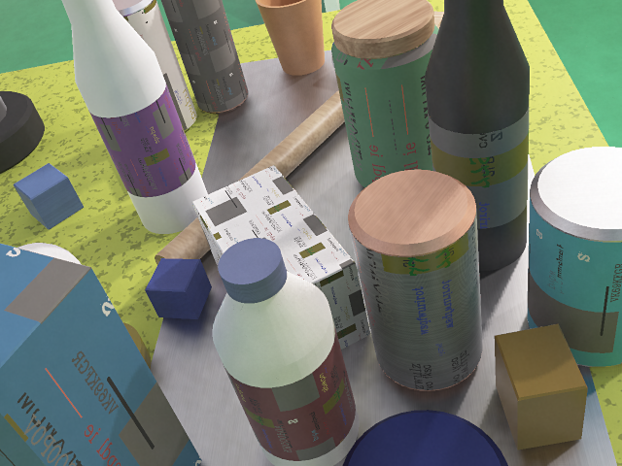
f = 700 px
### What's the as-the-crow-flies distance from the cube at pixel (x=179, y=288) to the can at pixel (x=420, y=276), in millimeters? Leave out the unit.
196

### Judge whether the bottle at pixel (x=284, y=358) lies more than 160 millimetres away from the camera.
Yep.

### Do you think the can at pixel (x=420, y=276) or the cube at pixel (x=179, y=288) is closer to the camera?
can

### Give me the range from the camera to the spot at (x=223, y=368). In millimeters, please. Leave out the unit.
463

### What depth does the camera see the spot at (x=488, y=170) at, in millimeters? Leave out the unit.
422

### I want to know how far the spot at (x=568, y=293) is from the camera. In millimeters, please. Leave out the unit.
375

